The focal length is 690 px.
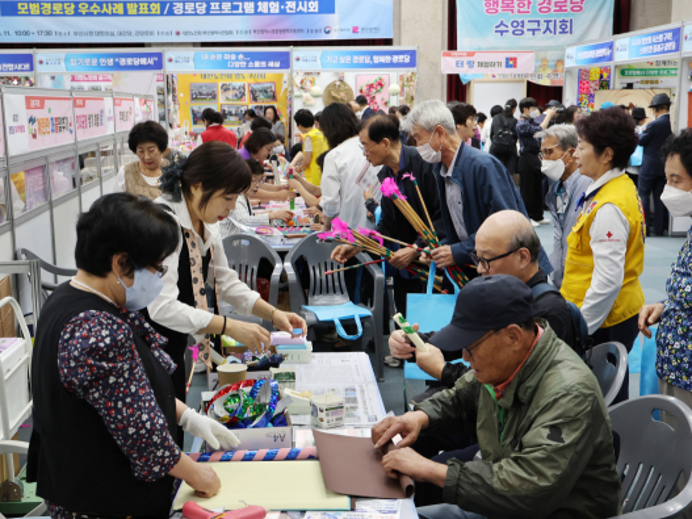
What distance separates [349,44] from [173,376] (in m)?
13.0

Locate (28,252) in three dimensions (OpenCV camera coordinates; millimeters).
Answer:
(-1885, -39, 4048)

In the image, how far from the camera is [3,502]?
2.37m

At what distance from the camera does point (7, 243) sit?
3.88 m

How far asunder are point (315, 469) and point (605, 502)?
2.28ft

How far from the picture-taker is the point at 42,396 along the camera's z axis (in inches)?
55.4

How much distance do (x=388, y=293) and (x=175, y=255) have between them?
8.63 ft

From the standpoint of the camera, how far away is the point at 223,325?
2.22 m

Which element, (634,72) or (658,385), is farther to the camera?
(634,72)

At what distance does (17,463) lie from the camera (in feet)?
9.11

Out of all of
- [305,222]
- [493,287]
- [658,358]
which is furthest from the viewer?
[305,222]

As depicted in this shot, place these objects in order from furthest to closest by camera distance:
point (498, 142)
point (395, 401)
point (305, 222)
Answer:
1. point (498, 142)
2. point (305, 222)
3. point (395, 401)

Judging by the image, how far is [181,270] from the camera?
238 cm

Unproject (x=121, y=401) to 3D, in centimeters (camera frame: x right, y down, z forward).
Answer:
(-44, 28, 134)

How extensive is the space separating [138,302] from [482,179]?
195 centimetres

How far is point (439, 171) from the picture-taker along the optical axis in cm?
351

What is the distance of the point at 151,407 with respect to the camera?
4.55 ft

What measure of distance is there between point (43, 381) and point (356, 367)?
1.32m

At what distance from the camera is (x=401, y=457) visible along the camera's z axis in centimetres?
169

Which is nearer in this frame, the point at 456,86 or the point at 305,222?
the point at 305,222

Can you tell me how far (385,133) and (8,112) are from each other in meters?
2.11

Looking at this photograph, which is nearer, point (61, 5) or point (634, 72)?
point (634, 72)

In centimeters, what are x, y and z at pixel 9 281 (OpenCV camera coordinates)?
(-177, 12, 360)
